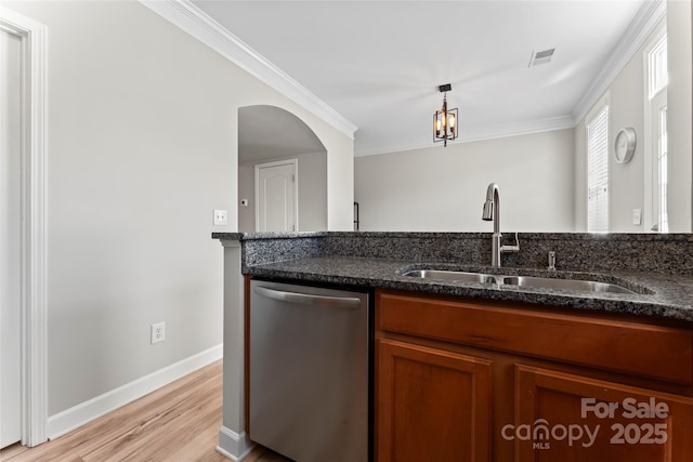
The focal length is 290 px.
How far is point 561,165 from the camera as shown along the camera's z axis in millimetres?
4180

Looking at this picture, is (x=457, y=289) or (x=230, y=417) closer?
(x=457, y=289)

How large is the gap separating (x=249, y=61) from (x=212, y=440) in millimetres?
2732

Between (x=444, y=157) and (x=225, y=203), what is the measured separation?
380 cm

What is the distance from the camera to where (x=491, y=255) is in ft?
4.51

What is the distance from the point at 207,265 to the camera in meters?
2.17

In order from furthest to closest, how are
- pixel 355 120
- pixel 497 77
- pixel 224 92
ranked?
pixel 355 120
pixel 497 77
pixel 224 92

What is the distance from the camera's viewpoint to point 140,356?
1.74 metres

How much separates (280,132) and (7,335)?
293 cm

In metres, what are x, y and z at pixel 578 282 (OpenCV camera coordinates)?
(0.91, 0.20, 1.13)

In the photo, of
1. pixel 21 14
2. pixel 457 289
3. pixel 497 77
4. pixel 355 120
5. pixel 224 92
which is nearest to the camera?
pixel 457 289

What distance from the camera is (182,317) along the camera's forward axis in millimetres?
1981

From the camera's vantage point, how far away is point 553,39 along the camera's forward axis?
236 centimetres

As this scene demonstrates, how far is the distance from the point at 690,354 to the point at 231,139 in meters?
2.62

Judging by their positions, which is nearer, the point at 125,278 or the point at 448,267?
the point at 448,267

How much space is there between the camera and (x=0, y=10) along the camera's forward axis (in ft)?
4.01

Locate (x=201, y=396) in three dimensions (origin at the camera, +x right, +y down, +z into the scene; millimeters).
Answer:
(-863, 990, 1737)

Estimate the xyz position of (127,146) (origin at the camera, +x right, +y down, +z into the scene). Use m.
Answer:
(-1.27, -0.49, 1.69)

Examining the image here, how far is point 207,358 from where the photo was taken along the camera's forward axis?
84.7 inches

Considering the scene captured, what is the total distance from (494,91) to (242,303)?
11.5 ft

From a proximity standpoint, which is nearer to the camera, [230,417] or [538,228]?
[230,417]

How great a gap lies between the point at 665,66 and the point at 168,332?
376cm

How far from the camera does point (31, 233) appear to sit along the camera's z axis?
1318mm
